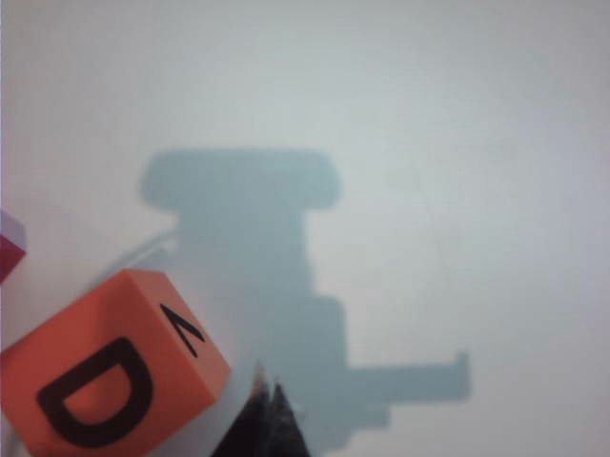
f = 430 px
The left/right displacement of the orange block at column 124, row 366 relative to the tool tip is 5 cm left.
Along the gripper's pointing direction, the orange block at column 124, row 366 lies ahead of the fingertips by 3 cm.
